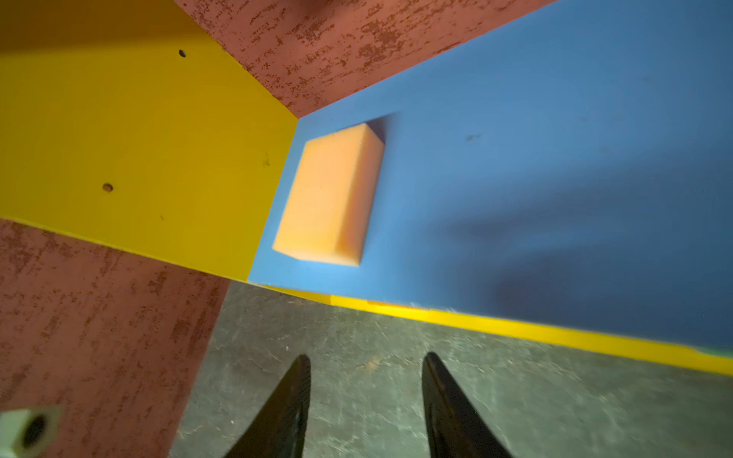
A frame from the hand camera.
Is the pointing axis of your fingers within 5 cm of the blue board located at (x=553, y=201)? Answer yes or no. no
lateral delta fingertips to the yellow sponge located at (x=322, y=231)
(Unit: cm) About 2.6 cm to the left, I think.
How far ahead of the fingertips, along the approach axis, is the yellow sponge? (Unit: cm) Approximately 10.0 cm.
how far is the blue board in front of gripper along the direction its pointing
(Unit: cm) Estimated 6.1 cm.
